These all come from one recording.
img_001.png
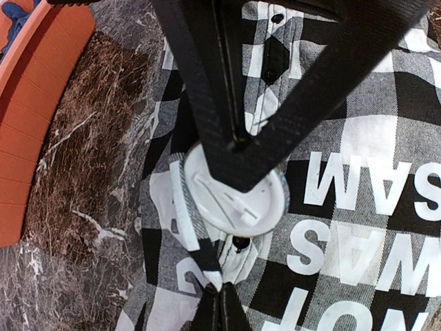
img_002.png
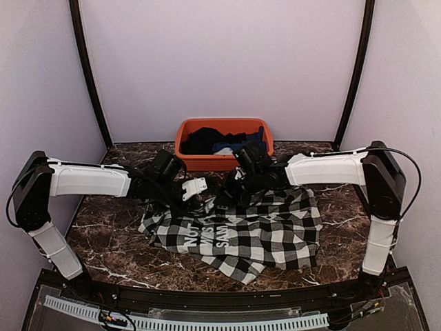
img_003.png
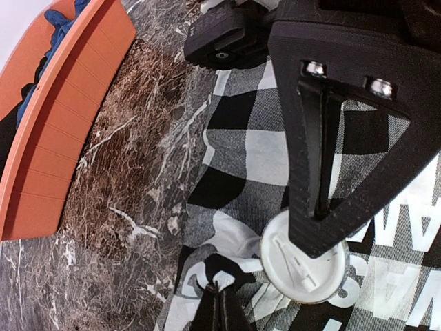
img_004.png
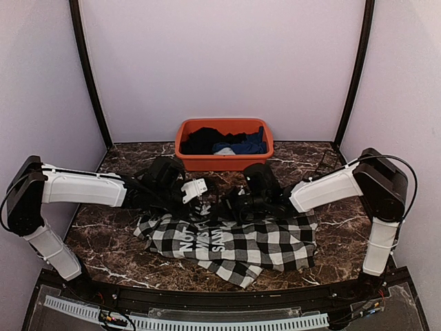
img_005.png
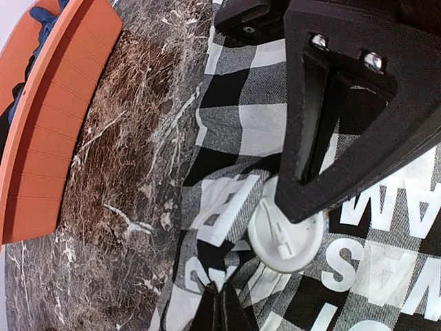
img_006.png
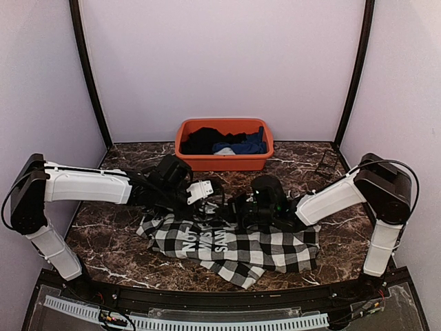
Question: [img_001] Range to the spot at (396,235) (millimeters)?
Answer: 110 millimeters

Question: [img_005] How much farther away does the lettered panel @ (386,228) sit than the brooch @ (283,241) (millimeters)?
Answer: 26 millimeters

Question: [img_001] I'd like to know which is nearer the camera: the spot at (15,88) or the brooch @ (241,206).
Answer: the brooch @ (241,206)

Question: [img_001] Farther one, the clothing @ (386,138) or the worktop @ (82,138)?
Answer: the worktop

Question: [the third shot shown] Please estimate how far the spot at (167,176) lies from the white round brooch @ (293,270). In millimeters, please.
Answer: 157 millimeters

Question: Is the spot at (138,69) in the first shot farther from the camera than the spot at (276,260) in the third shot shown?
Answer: yep

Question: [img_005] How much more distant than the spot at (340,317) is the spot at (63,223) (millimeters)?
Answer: 149 millimeters

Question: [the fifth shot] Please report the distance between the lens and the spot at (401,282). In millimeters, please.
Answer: 99 millimeters

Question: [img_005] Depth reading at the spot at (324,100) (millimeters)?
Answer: 81 millimeters

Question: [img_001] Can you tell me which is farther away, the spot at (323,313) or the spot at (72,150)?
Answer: the spot at (72,150)

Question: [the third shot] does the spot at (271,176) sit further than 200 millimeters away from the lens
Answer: nope

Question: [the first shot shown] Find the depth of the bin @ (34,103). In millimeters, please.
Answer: 197 millimeters

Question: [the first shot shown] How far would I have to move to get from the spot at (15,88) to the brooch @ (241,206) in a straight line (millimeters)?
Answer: 234 millimeters

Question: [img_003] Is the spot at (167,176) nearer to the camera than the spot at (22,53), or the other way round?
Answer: the spot at (167,176)

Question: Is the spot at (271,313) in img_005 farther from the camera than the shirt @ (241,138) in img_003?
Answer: nope

